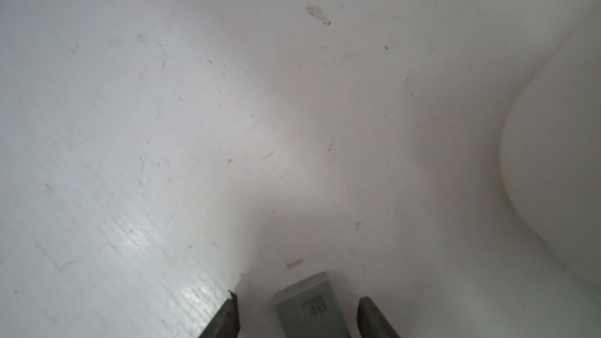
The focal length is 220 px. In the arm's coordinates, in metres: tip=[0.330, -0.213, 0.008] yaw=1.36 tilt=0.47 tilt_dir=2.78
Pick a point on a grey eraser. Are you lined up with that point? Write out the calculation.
Grey eraser: at (314, 317)
Spot straight below the gripper: (296, 307)
Gap right in the picture ≈ 0.007 m
Gap up in the picture ≈ 0.001 m
Picture right, in the arm's axes = (cos(yaw), sin(yaw)) = (cos(1.36), sin(1.36)) = (0.209, 0.978)
Picture up, in the arm's axes = (-sin(yaw), cos(yaw)) = (-0.978, 0.209)
Move = gap right × picture right + gap up × picture up = 0.007 × (0.209, 0.978) + 0.001 × (-0.978, 0.209) = (0.000, 0.007) m
New position = tip + move = (0.330, -0.213) + (0.000, 0.007) = (0.330, -0.206) m
Distance to move = √(0.000² + 0.007²) = 0.007 m
Lined up (within 0.02 m)? 0.007 < 0.02, so yes
